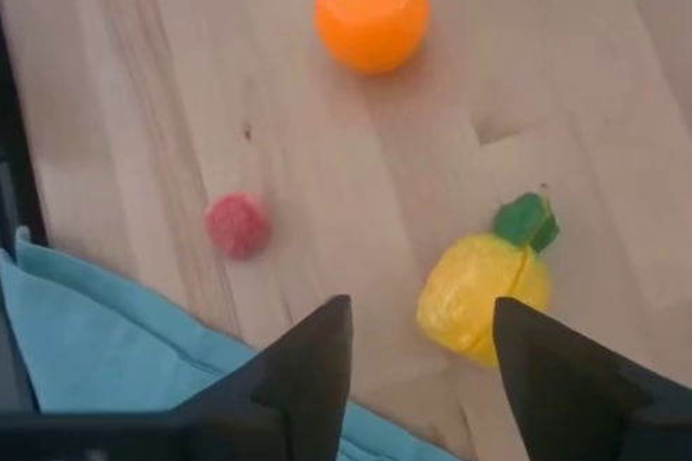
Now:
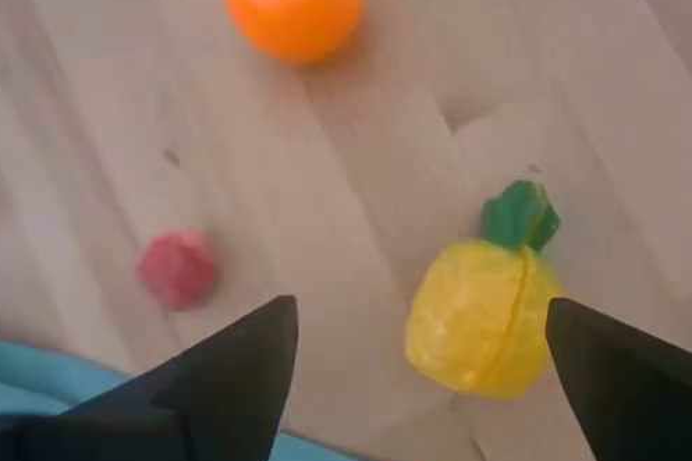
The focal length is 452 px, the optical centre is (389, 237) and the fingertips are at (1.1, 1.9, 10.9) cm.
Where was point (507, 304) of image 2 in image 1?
[504, 287]
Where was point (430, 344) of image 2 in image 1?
[438, 310]
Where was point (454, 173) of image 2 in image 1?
[477, 179]
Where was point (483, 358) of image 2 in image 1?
[479, 325]
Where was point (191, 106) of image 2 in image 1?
[268, 94]
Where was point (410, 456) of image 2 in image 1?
[405, 409]
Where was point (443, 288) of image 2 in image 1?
[455, 268]
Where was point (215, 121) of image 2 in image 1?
[286, 109]
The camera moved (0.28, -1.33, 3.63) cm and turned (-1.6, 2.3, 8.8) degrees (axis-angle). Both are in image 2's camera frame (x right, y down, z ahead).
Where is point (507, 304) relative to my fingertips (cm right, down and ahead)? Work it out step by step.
In image 1: (504, 287)
Lens distortion: small
Corrected for the turn = (504, 287) rotated by (1.6, -2.3, -8.8) degrees = (490, 257)
Shift in y = 257 − 304 = -47 px
Pixels from centre = 257 − 237 = 20 px
Depth = (focal length × move down − pixels from centre × move ahead) ÷ shift = (452 × (-1.33) − 20 × 3.63) ÷ (-47) = (-601.16 − 72.6) ÷ (-47) = -673.76 ÷ (-47) = 14.3 cm
Right of the camera = (x − centre x) × depth ÷ focal length = (507 − 389) × 14.3 ÷ 452 = 3.7 cm
Down from the camera = (y − centre y) × depth ÷ focal length = (304 − 237) × 14.3 ÷ 452 = 2.1 cm
From the fingertips = (right, down, depth) − fingertips = (3.7, 2.1, 14.3) − (1.1, 1.9, 10.9) = (2.6, 0.2, 3.4) cm
If I closed now, would that point be between the fingertips? no
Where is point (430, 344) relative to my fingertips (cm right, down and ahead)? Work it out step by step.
In image 1: (438, 310)
Lens distortion: small
Corrected for the turn = (438, 310) rotated by (1.6, -2.3, -8.8) degrees = (429, 290)
Shift in y = 290 − 344 = -54 px
Pixels from centre = 290 − 237 = 53 px
Depth = (focal length × move down − pixels from centre × move ahead) ÷ shift = (452 × (-1.33) − 53 × 3.63) ÷ (-54) = (-601.16 − 192.39) ÷ (-54) = -793.55 ÷ (-54) = 14.7 cm
Right of the camera = (x − centre x) × depth ÷ focal length = (430 − 389) × 14.7 ÷ 452 = 1.3 cm
Down from the camera = (y − centre y) × depth ÷ focal length = (344 − 237) × 14.7 ÷ 452 = 3.5 cm
From the fingertips = (right, down, depth) − fingertips = (1.3, 3.5, 14.7) − (1.1, 1.9, 10.9) = (0.2, 1.6, 3.8) cm
If I closed now, would that point be between the fingertips? no
